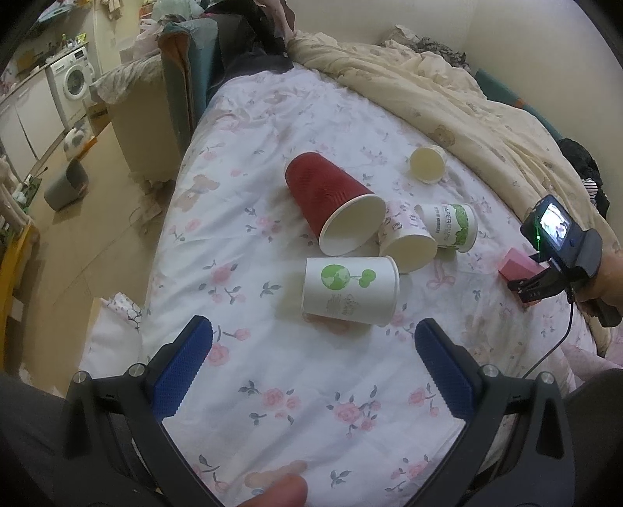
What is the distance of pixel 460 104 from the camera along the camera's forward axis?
0.610m

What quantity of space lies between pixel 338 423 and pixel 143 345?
0.195 meters

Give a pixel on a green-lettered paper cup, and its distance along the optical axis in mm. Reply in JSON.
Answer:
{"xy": [452, 226], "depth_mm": 276}

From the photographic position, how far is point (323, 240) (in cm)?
24.4

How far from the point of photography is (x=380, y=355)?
22.6cm

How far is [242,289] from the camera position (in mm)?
234

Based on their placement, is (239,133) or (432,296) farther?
(239,133)

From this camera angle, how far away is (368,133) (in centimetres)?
46.0

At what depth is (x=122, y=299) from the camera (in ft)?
1.545

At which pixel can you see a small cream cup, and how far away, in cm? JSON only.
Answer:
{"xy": [426, 164], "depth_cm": 38.7}

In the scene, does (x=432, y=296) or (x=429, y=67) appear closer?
(x=432, y=296)

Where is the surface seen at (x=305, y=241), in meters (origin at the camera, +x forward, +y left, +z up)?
(0.285, 0.010, 0.011)

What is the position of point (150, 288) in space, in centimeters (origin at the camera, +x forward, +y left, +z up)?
(20.7, 17.0, -3.9)

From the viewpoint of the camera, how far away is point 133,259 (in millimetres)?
731

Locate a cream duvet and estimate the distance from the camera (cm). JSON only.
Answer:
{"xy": [467, 101], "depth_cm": 64.6}

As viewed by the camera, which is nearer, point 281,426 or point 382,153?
point 281,426

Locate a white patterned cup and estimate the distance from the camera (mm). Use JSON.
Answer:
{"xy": [407, 241], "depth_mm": 245}

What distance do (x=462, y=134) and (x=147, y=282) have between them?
3.448ft

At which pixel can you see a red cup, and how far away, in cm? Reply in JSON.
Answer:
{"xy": [331, 199], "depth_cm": 23.6}

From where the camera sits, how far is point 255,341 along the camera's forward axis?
204 millimetres

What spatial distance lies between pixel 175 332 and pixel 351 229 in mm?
209
